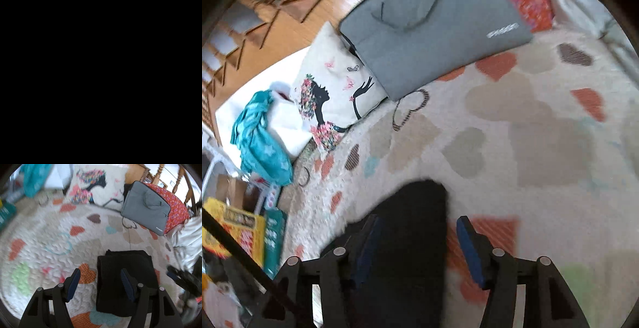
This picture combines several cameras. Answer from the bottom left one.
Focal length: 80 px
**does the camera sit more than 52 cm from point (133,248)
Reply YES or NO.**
NO

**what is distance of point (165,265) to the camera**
31.2 cm

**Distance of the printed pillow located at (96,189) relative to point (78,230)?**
26.8 cm

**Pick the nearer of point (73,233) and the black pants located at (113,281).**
The black pants located at (113,281)

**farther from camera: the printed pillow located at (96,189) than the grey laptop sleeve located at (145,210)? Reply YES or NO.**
NO

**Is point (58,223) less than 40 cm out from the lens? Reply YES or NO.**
YES

